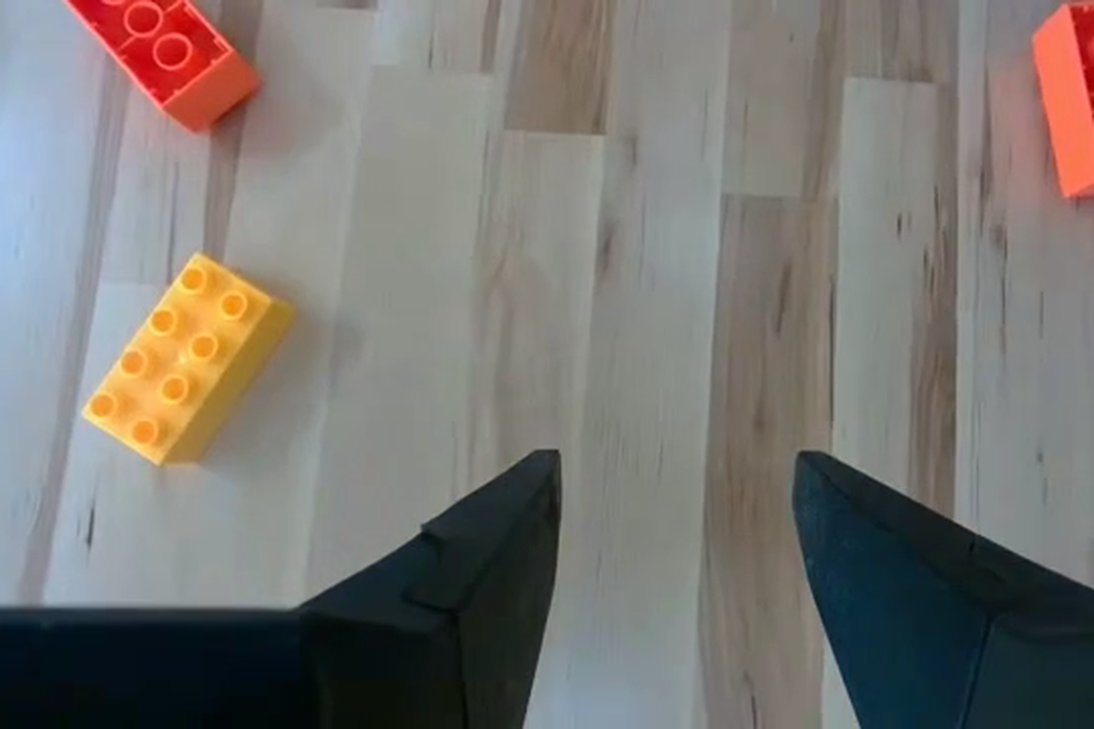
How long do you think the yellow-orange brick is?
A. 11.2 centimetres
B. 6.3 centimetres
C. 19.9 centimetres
B.
